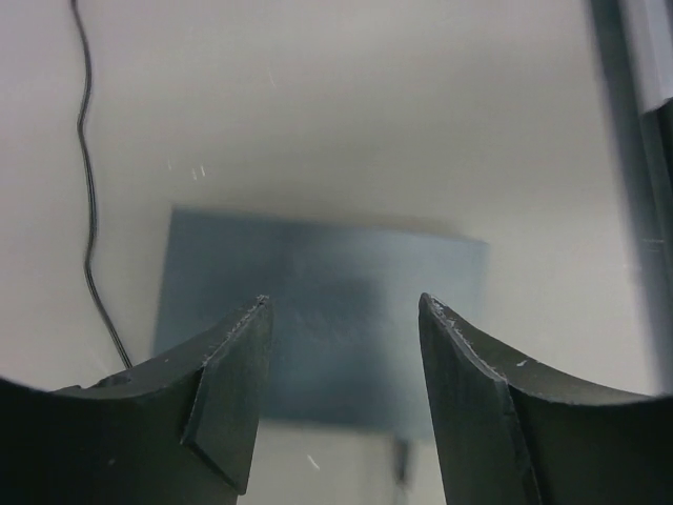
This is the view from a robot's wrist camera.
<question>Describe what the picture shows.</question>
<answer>Two dark gripper fingers are spread apart over a pale surface with a blurry dark gray rectangular panel, with a thin dark cable on the left and a dark edge on the right.</answer>
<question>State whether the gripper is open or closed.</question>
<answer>It is open.</answer>
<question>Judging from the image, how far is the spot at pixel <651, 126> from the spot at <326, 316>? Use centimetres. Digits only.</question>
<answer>22.1</answer>
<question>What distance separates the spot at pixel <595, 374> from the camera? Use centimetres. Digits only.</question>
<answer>22.6</answer>
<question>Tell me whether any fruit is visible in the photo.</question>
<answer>No, none is visible.</answer>
